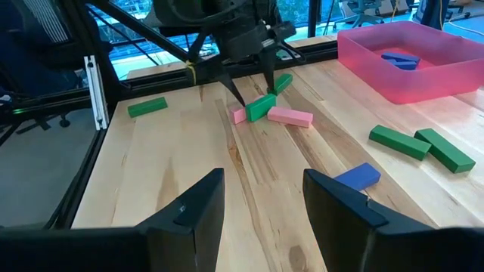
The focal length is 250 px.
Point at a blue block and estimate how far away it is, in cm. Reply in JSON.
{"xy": [360, 177], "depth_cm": 29.8}
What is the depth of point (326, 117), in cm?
42.7
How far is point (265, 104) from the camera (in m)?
0.438
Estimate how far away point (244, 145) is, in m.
0.389
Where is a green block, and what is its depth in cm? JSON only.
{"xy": [407, 144], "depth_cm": 33.4}
